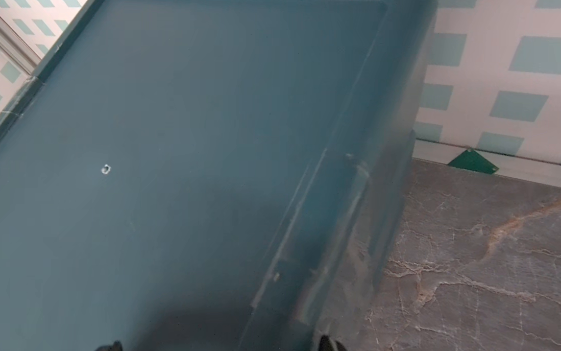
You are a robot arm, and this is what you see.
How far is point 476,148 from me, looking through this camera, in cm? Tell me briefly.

Measured from the camera, point 476,148 is 36.8 cm away.

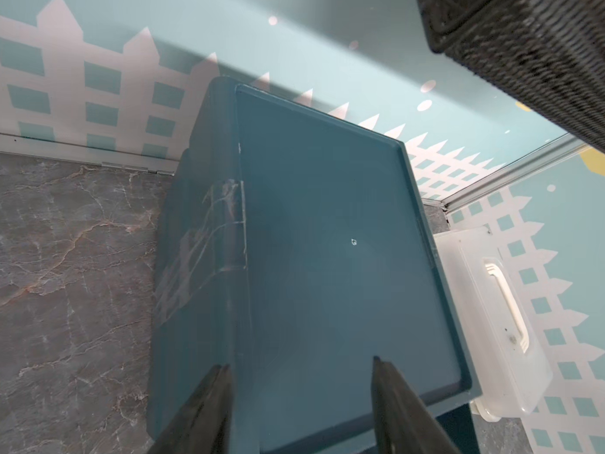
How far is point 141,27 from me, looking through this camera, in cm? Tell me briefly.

Measured from the camera, point 141,27 is 24.9 cm away.

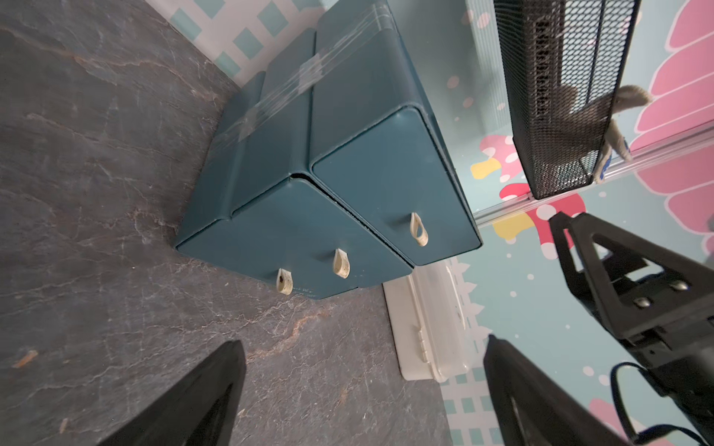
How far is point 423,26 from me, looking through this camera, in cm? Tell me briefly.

Measured from the camera, point 423,26 is 37.3 cm away.

